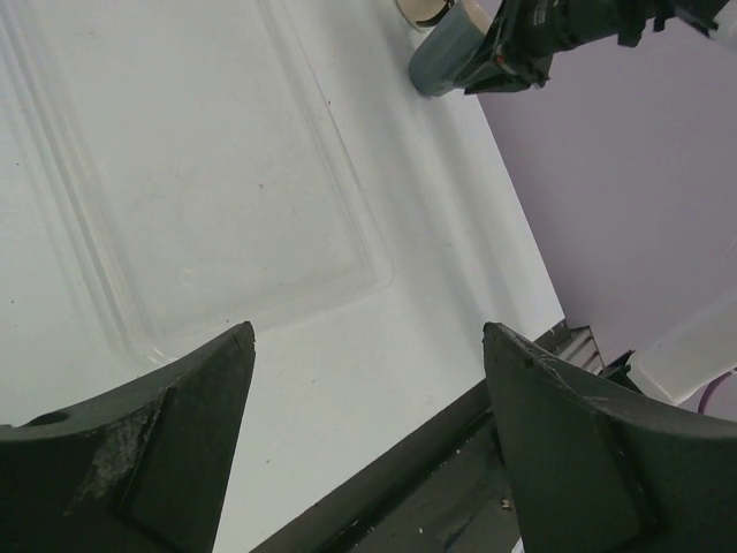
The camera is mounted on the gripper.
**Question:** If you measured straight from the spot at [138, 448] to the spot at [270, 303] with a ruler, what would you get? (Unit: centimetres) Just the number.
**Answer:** 27.5

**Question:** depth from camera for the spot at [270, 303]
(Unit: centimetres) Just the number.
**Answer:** 34.9

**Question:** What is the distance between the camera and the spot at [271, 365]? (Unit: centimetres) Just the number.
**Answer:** 33.4

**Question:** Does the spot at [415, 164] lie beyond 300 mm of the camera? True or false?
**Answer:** True.

